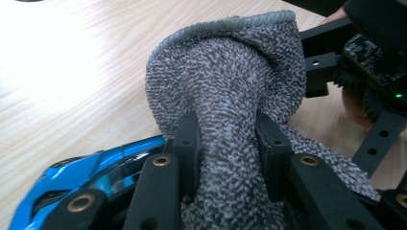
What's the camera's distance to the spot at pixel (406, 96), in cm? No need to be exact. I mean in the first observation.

10 cm

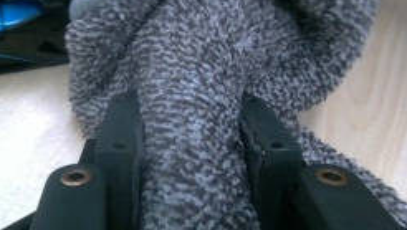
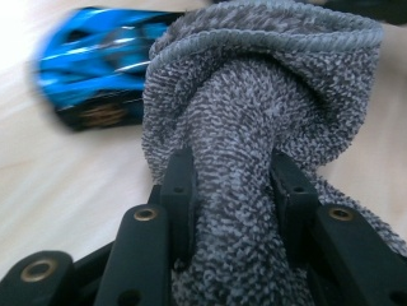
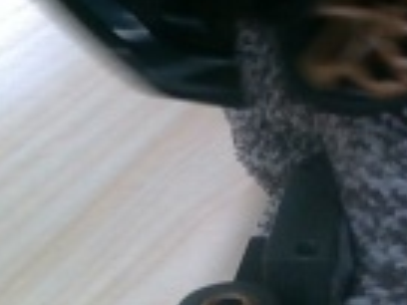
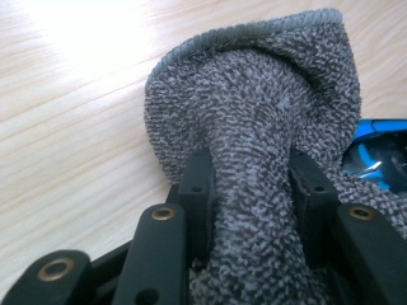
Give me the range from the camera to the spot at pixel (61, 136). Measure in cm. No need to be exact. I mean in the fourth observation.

18 cm

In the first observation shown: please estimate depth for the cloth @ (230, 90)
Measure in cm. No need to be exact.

8 cm

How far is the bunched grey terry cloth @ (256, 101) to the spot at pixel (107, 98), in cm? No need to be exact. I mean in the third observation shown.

8 cm

